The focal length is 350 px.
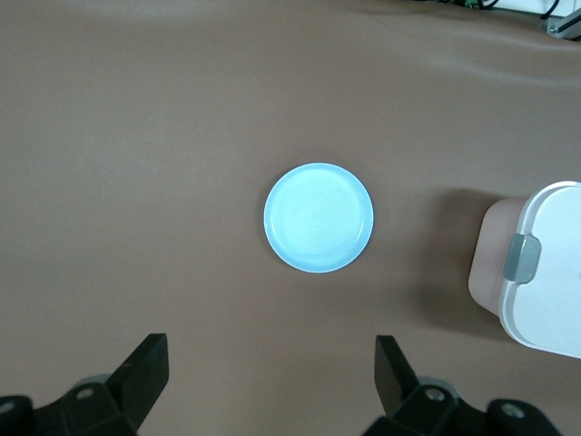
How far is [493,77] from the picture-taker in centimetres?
61.7

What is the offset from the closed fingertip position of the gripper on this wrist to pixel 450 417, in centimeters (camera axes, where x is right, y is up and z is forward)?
(5.4, 0.8, -6.8)

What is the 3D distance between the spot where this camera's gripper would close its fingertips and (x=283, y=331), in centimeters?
47.6

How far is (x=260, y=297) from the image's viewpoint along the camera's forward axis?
61.6 centimetres

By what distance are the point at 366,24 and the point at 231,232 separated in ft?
1.39

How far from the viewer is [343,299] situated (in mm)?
624

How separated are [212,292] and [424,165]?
432 mm

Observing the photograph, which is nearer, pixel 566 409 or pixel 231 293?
pixel 231 293

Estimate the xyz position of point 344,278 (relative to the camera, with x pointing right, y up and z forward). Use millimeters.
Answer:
(90, -100, 622)

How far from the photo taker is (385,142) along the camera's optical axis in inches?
24.14

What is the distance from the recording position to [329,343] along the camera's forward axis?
0.63 metres

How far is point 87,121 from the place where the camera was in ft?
1.92

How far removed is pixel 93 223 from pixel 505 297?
0.65 m

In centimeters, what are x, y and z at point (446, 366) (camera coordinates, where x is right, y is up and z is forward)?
(28.0, -26.5, 64.0)

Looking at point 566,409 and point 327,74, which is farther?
point 566,409

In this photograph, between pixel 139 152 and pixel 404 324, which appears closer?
pixel 139 152

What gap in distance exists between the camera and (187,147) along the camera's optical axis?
1.954 feet

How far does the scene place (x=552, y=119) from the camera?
24.65 inches

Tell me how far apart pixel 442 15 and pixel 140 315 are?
740 millimetres

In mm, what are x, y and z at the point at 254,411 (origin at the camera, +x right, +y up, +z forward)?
(-70, -339, 626)

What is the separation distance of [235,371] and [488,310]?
1.464ft

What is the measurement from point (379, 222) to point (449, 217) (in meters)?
0.13

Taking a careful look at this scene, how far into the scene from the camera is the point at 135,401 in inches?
4.76

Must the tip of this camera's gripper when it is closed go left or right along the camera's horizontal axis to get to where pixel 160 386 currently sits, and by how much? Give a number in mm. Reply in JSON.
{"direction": "left", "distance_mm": 43}

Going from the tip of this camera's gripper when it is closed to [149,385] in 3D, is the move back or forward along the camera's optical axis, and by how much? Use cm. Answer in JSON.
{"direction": "back", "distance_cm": 3.2}
